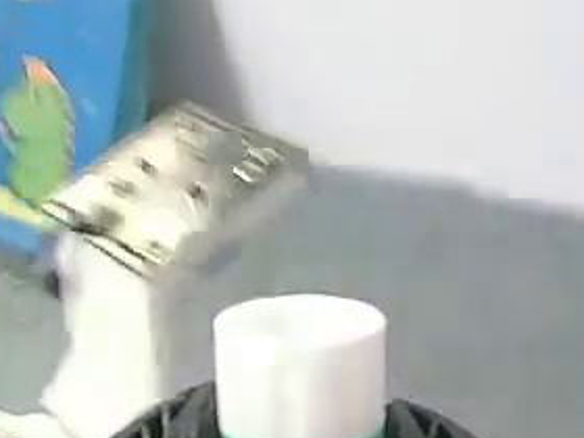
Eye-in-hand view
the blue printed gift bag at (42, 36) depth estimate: 0.671 meters.
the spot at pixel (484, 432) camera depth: 0.470 meters.
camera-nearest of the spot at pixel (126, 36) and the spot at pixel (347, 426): The spot at pixel (347, 426).
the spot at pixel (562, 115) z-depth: 0.556 meters.
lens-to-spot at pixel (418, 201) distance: 0.630 meters.
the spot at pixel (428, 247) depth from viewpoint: 0.591 meters.
